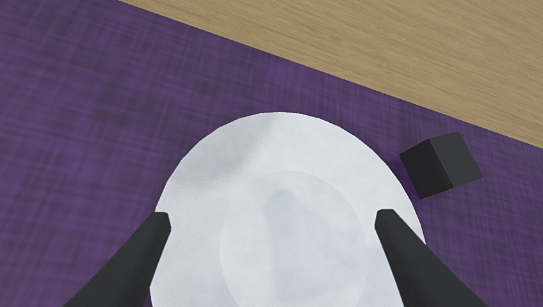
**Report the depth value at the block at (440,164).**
Roughly 25.4cm

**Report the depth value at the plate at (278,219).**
Roughly 22.1cm

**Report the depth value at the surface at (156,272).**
Roughly 17.0cm

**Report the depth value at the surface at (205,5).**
Roughly 121.1cm

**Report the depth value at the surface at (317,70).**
Roughly 29.8cm

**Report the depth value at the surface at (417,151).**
Roughly 27.1cm

